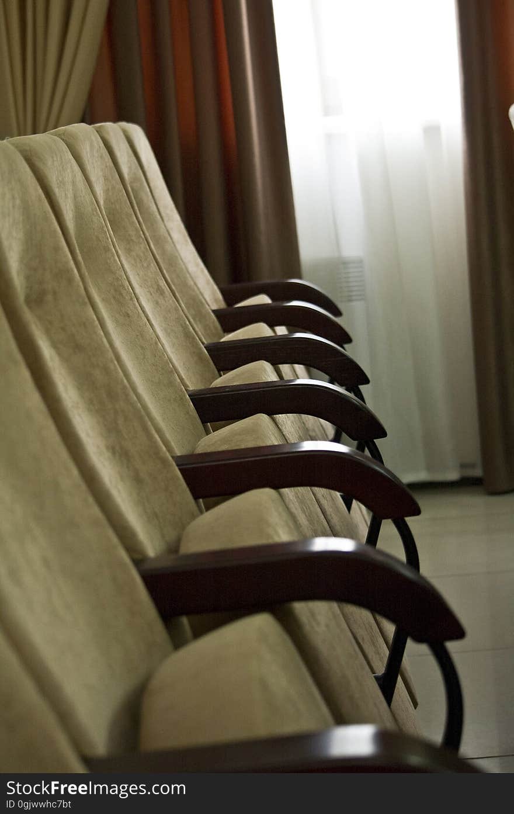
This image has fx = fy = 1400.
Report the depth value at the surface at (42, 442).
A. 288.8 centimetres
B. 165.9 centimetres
B
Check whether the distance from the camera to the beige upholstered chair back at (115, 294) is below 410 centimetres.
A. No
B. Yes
B
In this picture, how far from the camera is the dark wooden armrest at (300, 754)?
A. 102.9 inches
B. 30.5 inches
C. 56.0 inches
C
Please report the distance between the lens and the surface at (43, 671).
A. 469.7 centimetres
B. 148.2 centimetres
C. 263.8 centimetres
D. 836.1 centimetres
B
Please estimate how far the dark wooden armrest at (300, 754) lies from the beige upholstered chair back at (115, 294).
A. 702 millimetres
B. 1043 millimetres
B
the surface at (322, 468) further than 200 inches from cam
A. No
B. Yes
A
